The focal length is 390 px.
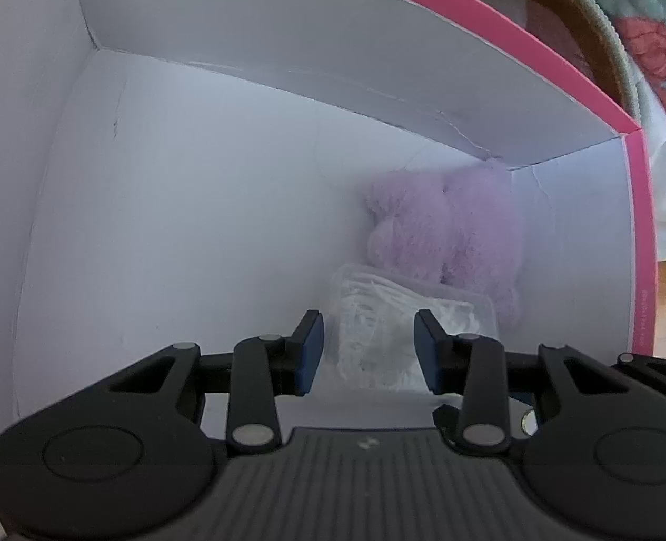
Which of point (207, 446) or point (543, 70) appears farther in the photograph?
point (543, 70)

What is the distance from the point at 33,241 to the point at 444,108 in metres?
0.210

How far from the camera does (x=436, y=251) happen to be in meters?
0.185

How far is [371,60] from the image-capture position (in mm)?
153

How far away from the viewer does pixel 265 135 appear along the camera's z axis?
18.7 centimetres

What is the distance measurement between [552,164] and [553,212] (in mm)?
31

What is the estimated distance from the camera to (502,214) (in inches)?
7.81

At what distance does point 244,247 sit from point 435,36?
4.91 inches

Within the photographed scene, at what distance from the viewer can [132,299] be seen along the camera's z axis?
160mm

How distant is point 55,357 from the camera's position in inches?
5.59

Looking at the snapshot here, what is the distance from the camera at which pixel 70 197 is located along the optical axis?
149mm

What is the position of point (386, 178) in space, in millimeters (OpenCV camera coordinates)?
(26, -45, 187)

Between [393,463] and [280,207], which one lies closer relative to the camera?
[393,463]

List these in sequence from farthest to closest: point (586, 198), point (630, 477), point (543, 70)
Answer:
1. point (586, 198)
2. point (543, 70)
3. point (630, 477)

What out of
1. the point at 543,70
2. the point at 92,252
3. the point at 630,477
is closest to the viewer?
the point at 630,477

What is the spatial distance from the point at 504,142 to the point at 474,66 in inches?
2.96

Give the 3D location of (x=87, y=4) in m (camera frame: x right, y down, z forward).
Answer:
(-0.111, -0.109, 0.116)

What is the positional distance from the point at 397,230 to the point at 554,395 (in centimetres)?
11.9

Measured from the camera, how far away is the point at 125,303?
6.23 inches

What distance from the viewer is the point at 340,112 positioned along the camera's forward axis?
0.661 ft

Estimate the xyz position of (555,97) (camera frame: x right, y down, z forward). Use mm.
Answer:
(103, -79, 148)

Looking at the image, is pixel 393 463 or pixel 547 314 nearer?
pixel 393 463

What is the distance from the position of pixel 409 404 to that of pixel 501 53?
0.176 m
